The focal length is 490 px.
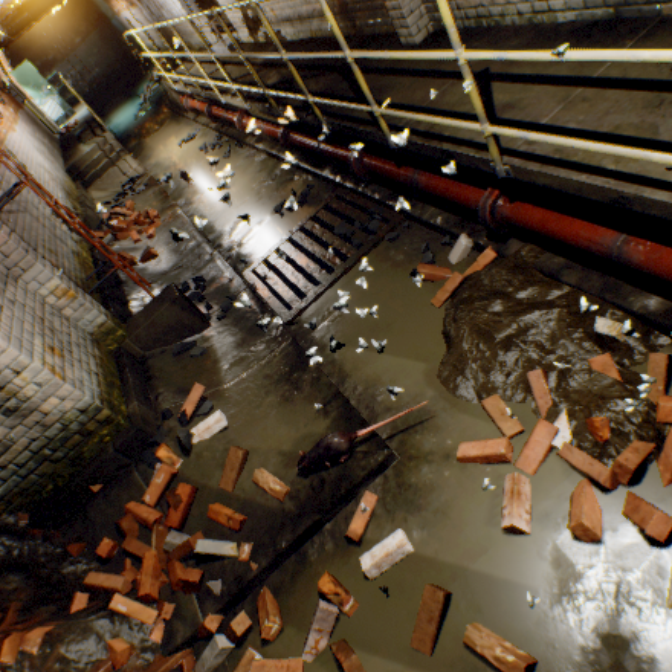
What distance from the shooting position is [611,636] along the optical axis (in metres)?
2.27

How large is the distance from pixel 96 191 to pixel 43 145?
2091 mm

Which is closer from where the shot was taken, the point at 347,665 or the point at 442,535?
the point at 347,665

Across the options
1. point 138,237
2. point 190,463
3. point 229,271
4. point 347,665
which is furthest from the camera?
point 138,237

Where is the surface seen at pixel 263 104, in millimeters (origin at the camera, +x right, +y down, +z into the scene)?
(-984, -3076, 6455)

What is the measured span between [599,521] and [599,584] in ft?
0.95

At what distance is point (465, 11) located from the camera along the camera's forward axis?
176 inches

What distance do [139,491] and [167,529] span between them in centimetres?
44

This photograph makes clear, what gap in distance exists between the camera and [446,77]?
167 inches

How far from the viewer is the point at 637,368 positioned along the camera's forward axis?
2951mm

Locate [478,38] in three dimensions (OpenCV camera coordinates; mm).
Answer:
(1241, -2614, 4368)

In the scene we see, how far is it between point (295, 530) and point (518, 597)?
140cm

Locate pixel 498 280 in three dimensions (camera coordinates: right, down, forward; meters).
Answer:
(1.21, -0.42, 3.74)

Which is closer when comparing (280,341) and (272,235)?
(280,341)

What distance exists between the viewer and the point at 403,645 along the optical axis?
8.69 ft

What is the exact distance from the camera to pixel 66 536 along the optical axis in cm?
386

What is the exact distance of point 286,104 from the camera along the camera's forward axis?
19.6 feet

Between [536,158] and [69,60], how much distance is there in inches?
1036

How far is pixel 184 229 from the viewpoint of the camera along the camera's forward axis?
24.8 feet

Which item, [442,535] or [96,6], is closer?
[442,535]

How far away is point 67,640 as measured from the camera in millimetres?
2917

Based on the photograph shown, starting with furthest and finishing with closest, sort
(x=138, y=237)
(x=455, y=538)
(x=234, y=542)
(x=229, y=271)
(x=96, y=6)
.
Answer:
(x=96, y=6), (x=138, y=237), (x=229, y=271), (x=234, y=542), (x=455, y=538)

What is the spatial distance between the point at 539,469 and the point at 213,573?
2264 mm
